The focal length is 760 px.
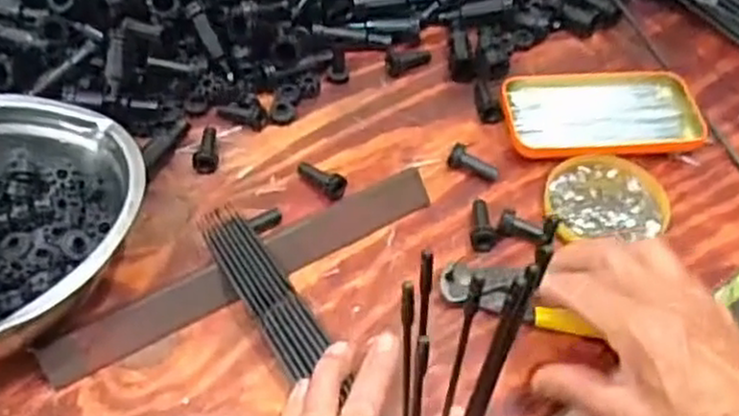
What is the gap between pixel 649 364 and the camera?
14.37 inches

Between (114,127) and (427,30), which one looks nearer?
(114,127)

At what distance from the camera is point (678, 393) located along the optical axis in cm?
35.6

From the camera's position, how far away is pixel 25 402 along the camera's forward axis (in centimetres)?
43.4

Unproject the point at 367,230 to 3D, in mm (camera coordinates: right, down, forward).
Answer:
(-2, 15, 517)

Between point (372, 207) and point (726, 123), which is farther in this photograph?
point (726, 123)

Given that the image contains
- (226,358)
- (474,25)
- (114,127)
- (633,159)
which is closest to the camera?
(226,358)

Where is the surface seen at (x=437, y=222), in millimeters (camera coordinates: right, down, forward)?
(47, 10, 522)

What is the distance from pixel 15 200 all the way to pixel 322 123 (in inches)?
8.77

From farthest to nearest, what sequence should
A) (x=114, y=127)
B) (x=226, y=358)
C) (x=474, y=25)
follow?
(x=474, y=25) → (x=114, y=127) → (x=226, y=358)

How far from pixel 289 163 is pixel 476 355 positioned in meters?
0.199

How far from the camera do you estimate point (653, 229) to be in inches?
20.49

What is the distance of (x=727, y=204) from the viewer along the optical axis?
539 millimetres

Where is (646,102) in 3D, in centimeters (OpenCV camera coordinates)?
(22.1, -8.5, 60.4)

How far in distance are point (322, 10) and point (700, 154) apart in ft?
1.038

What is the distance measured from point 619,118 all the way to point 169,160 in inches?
13.90

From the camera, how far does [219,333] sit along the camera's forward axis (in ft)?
1.528

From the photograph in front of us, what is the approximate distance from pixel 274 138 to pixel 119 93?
115mm

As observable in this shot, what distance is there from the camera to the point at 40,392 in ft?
1.431

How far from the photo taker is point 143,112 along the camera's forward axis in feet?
1.826

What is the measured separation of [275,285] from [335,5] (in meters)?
0.268

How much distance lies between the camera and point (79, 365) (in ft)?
1.463

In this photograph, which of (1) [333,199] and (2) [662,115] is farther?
(2) [662,115]
